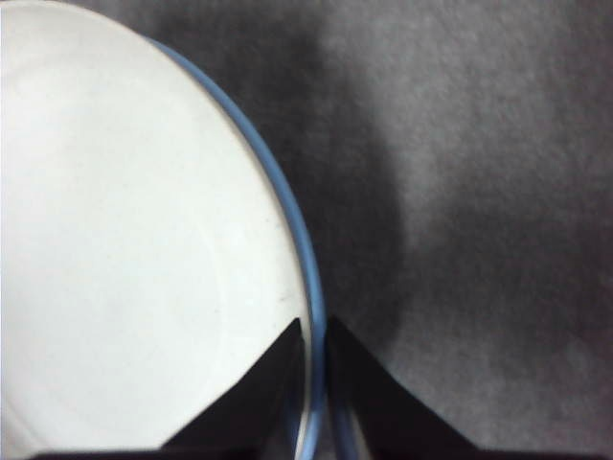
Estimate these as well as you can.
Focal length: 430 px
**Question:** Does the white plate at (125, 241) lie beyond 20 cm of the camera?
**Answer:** nope

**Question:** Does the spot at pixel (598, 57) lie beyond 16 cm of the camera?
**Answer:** nope

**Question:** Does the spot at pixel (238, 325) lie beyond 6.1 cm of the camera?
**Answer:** yep

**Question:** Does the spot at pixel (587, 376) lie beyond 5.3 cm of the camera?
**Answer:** yep

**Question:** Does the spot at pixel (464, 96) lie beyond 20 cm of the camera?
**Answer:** nope

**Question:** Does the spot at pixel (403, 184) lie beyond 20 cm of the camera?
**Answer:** nope

